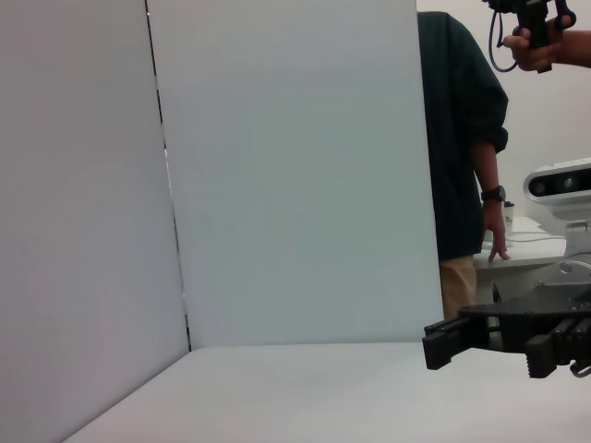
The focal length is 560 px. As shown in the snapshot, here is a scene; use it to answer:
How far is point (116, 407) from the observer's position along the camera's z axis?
695 millimetres

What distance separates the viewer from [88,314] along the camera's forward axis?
0.669 m

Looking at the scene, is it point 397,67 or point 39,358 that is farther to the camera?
point 397,67

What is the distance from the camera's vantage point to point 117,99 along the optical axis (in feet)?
2.488

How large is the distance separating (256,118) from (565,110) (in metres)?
1.623

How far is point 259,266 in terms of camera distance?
0.863 meters

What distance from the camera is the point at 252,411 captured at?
0.630m

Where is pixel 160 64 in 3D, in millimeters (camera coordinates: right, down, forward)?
(-196, -243, 860)

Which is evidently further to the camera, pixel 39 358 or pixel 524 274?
pixel 524 274

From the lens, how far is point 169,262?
33.67 inches

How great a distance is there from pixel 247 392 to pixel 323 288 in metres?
0.215

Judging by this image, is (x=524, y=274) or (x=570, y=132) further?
(x=570, y=132)

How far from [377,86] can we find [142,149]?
0.342m

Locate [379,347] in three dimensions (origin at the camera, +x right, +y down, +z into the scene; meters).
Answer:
(0.129, 0.175, 0.799)

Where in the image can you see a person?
[462,157]

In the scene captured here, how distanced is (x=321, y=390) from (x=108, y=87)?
0.471 metres

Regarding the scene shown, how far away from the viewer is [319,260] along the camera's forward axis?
0.838 m

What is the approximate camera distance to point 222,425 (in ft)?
1.975
